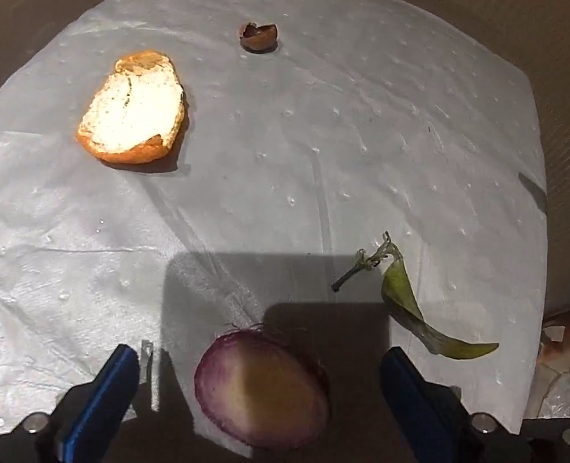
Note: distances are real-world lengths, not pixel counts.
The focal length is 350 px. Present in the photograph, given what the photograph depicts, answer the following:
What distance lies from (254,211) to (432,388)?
104 millimetres

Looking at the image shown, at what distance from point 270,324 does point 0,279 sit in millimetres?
127

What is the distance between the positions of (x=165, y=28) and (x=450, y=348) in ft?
0.831

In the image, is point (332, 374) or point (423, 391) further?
point (332, 374)

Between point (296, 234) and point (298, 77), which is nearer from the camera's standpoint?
point (296, 234)

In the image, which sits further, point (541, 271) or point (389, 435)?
point (541, 271)

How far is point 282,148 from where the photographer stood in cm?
17.2

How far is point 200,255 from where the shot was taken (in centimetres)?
14.2

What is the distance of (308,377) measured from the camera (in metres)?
0.104

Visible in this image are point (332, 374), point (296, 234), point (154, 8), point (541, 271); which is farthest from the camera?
point (154, 8)

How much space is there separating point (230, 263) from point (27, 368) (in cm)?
10.1

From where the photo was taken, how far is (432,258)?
6.34 inches

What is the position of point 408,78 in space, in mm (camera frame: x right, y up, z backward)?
(88, 109, -220)

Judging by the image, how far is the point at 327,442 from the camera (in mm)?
119

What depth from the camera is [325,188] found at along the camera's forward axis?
0.166 m

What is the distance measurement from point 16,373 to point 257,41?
220 mm

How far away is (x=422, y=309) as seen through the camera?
14.9cm

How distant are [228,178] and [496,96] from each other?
0.792 ft

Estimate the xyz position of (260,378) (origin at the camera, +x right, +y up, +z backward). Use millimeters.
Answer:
(-8, -47, -104)

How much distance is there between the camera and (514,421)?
0.438ft

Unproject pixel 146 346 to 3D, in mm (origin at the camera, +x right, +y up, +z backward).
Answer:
(-54, -44, -123)

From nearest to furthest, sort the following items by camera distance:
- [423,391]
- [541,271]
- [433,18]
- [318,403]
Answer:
[423,391]
[318,403]
[541,271]
[433,18]

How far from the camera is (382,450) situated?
120mm
